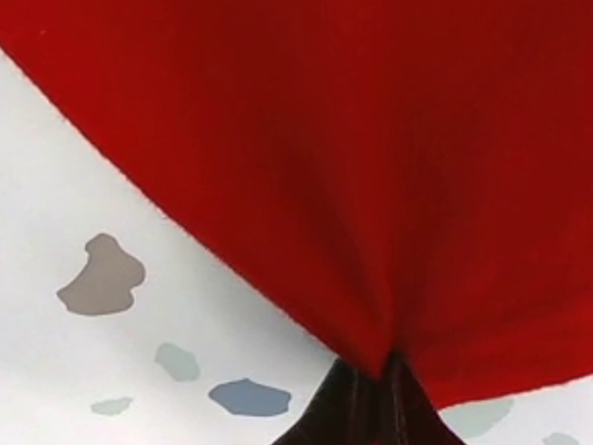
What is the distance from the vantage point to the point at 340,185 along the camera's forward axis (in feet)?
0.374

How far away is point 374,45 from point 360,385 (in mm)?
52

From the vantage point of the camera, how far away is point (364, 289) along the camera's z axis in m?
0.125

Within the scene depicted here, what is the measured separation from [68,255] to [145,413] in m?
0.045

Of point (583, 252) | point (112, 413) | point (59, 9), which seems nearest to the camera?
point (59, 9)

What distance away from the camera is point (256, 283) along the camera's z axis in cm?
12.8

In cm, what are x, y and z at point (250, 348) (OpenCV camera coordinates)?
(-0.8, 2.3, 14.5)

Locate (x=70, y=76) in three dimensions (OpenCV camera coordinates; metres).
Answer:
(-0.028, -0.018, 0.105)

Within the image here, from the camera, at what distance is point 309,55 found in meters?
0.102

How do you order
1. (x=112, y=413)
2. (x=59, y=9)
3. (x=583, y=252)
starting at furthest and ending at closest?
(x=112, y=413), (x=583, y=252), (x=59, y=9)

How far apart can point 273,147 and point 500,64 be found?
3.2cm

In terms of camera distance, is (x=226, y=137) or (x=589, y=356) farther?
(x=589, y=356)

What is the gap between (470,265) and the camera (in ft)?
0.404

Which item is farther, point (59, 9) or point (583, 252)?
point (583, 252)

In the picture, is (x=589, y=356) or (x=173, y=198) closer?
(x=173, y=198)

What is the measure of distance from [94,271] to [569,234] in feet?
0.246

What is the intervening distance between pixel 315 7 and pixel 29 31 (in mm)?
34

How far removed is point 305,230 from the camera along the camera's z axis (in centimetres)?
11.9

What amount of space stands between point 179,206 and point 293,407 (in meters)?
0.057

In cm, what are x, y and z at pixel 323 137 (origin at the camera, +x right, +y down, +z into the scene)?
(0.4, -1.1, 10.9)

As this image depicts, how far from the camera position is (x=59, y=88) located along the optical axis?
0.106 m

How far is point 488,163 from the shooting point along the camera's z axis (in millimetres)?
112

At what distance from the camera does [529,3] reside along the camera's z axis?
0.098 meters
